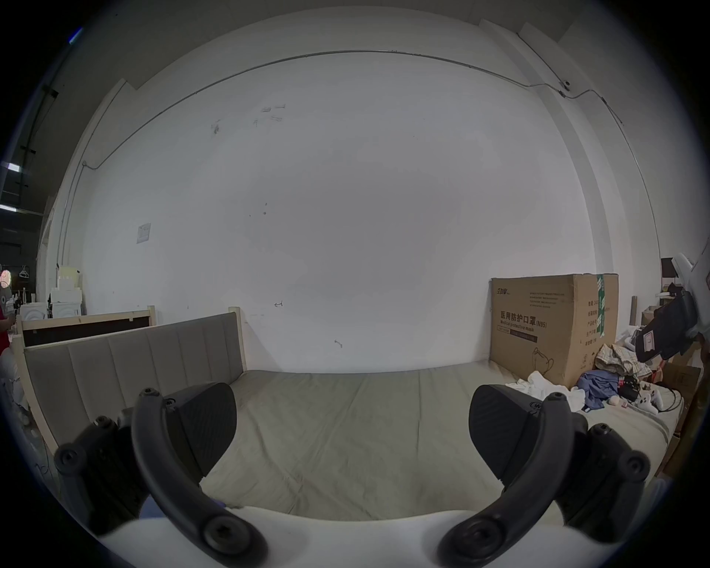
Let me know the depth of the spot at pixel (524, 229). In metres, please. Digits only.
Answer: 1.093
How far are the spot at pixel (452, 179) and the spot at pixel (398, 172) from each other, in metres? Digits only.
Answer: 0.342
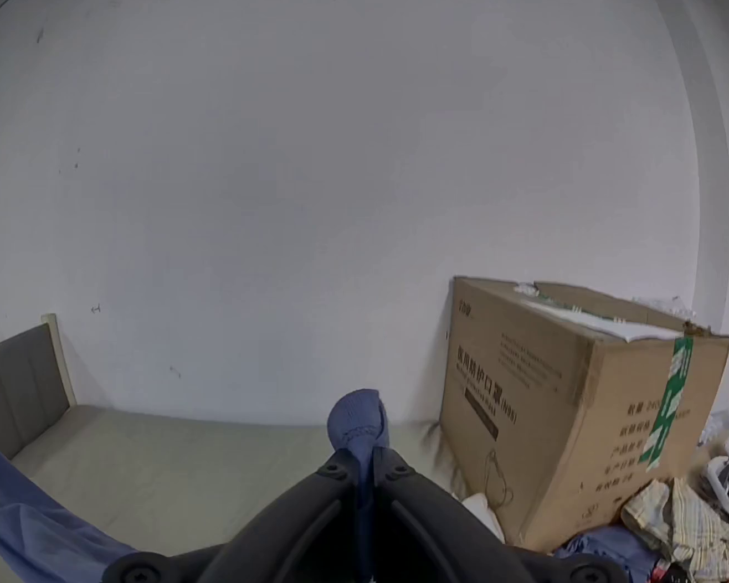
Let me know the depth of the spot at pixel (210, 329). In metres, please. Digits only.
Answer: 0.929
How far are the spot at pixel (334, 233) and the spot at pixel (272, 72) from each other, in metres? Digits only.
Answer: 0.564
